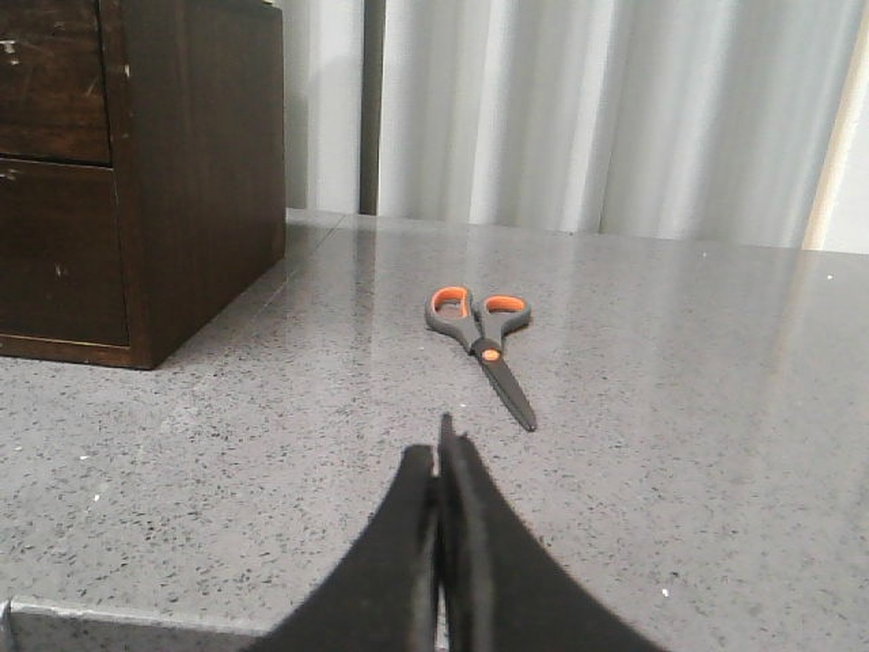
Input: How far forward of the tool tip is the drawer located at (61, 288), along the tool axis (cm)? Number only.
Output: 24.5
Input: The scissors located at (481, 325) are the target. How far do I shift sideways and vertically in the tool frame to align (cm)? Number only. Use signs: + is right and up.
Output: 3.0, -10.4
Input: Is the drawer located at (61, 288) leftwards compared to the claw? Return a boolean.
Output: true
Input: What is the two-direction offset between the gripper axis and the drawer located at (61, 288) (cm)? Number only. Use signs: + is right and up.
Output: -20.4, -4.6
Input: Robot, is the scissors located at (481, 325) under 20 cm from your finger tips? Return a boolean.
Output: false
